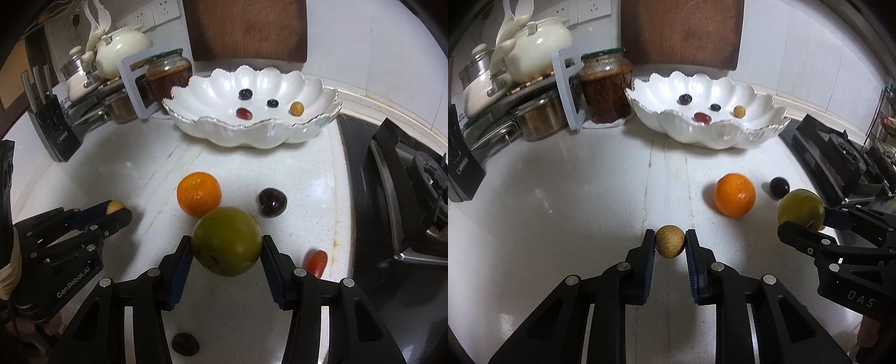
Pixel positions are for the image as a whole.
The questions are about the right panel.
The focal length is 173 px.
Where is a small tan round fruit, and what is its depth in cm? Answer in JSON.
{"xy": [670, 241], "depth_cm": 10.7}
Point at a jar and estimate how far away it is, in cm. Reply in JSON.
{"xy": [605, 87], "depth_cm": 24.2}
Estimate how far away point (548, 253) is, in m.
0.140
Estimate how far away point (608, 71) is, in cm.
22.6
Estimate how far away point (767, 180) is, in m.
0.212
